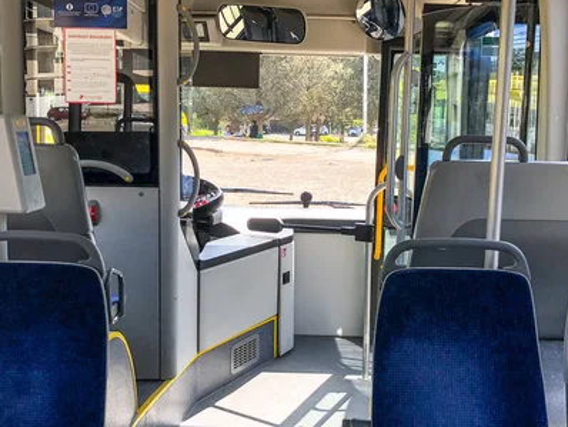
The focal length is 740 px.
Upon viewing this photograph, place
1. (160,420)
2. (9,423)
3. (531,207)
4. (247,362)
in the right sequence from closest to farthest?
(9,423) < (531,207) < (160,420) < (247,362)

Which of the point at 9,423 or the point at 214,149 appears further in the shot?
the point at 214,149

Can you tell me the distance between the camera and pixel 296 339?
5498 millimetres

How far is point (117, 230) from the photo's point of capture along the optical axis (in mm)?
3696

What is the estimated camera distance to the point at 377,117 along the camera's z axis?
5.34m

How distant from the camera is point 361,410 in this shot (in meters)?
4.13

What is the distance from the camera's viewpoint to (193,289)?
406 centimetres

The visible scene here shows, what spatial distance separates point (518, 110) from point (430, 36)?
884 mm

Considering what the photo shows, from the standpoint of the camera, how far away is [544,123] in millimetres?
3626

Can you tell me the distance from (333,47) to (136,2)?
1.88 metres

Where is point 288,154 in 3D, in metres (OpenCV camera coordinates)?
(0.04, -0.47, 6.01)

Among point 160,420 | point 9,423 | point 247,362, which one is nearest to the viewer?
point 9,423

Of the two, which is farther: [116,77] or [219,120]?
[219,120]

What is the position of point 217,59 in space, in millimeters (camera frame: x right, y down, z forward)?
(-467, -1087, 5233)

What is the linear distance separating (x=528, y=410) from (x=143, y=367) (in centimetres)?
232

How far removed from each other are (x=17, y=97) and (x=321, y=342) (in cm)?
279

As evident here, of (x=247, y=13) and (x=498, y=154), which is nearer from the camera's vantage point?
(x=498, y=154)

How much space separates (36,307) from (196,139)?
8.48 feet

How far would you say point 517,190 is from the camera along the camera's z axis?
2.70 metres

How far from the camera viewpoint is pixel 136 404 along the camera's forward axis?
326 centimetres

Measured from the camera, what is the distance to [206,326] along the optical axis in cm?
421

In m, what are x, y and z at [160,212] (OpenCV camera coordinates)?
(-0.61, -0.01, 3.70)

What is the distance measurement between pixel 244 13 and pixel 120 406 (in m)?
2.95
